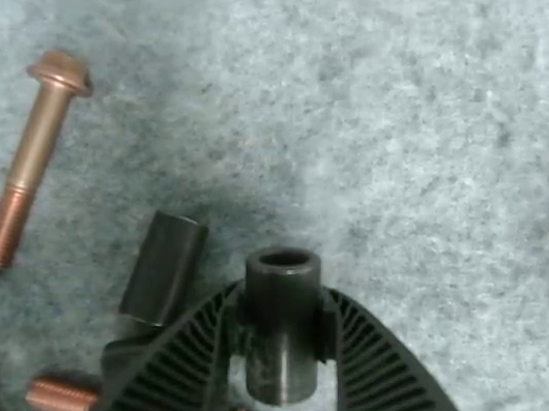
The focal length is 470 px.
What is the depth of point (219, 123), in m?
0.16
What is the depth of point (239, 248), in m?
0.15
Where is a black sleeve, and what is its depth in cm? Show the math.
Location: (283, 318)
Edges: (284, 247), (284, 405)
Size in the image = 405 - 247 = 158 px
Real size ≈ 3.9 cm
Depth = focal length * real size / size in the image = 470 * 3.9 / 158 = 11.6 cm
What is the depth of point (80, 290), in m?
0.15
